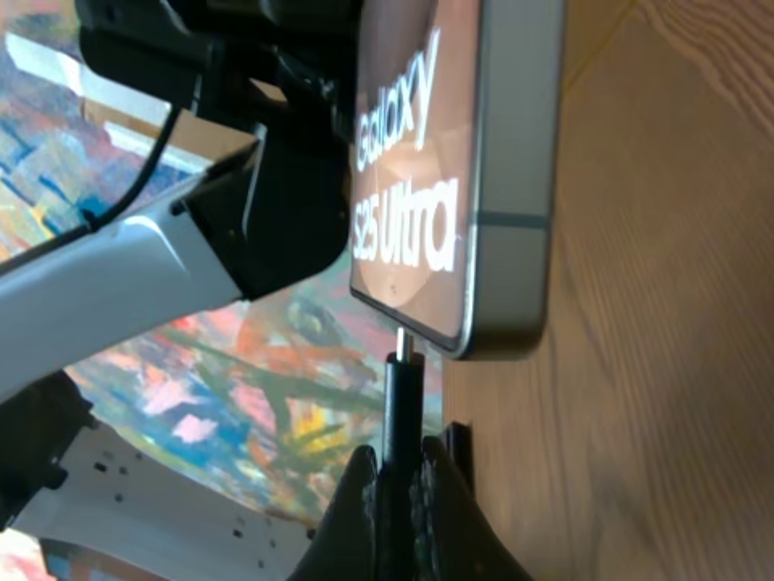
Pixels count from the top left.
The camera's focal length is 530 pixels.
Guess how far the phone is from the lens. Use inches. Roughly is fine.
=> 2 inches
How much should the hand move in the plane at right angles to the fingers to point right at the phone (inches)? Roughly is fine.
=> 0 inches to the right and 3 inches up
